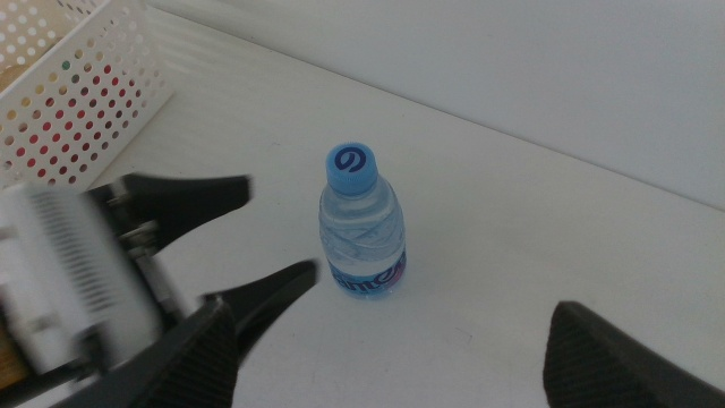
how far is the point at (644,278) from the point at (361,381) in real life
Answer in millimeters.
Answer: approx. 252 millimeters
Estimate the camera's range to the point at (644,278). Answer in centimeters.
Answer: approx. 43.4 centimeters
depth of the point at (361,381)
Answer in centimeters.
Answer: approx. 40.3 centimeters
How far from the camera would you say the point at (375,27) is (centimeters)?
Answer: approx. 50.8 centimeters
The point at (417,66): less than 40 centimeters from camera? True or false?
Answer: false
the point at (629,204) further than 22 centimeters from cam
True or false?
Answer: true
